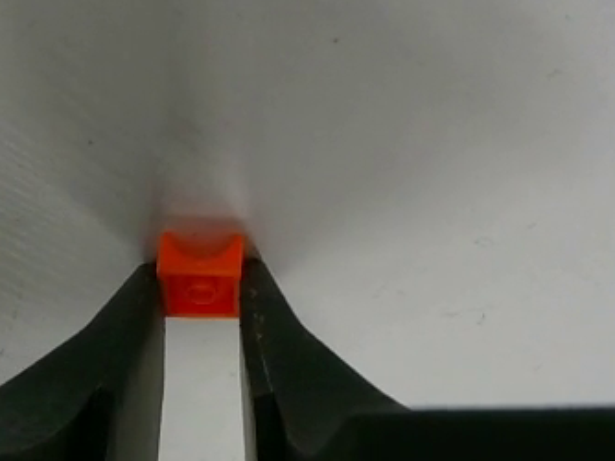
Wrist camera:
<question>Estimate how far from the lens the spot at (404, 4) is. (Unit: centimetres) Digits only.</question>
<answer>10.2</answer>
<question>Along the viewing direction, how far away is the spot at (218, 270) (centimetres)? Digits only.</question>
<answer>13.6</answer>
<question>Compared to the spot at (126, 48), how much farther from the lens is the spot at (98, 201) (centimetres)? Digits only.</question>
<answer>2.7</answer>
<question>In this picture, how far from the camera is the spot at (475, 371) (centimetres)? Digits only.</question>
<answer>18.9</answer>
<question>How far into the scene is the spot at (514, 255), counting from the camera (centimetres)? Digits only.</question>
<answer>15.1</answer>
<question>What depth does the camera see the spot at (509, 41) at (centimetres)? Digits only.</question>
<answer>10.9</answer>
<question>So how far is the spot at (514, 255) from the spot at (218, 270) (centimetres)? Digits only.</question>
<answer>6.0</answer>
